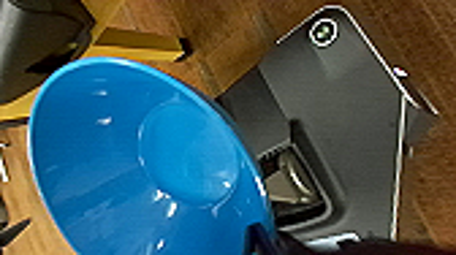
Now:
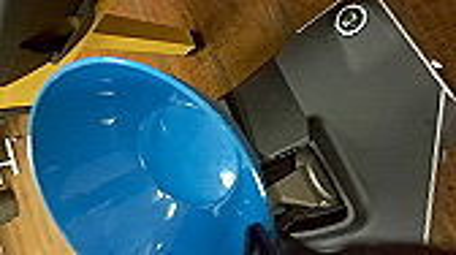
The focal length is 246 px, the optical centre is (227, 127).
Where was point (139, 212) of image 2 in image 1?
[139, 212]
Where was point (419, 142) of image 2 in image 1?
[385, 142]
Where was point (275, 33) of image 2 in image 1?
[259, 41]
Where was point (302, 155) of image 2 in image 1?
[284, 156]
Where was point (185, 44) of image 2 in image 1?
[175, 51]
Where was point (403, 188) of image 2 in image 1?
[373, 183]
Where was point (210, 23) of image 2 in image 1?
[198, 30]
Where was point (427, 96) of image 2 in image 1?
[391, 101]
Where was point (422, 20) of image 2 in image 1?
[391, 29]
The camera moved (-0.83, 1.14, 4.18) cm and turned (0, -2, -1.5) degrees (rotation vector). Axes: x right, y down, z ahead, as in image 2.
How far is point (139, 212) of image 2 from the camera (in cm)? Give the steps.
In image 1: (139, 212)
Lens distortion: small
With the camera's turn undone = (139, 212) rotated by (0, 2, 1.5) degrees = (146, 209)
Parallax in x = 146 - 139 = 7 px, too small to triangulate
Estimated depth ~ 19.0 cm
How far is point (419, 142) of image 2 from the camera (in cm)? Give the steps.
In image 1: (385, 142)
Lens distortion: small
With the camera's turn undone = (385, 142) rotated by (0, 2, 1.5) degrees = (397, 147)
Parallax in x = 397 - 419 = -22 px
Pixels from centre = 397 - 227 = 170 px
Depth = (focal length * move right - pixels from centre * move ahead) / parallax = (246 * (-0.83) - 170 * 4.18) / (-22) = (-204.18 - 710.6) / (-22) = -914.78 / (-22) = 41.6 cm
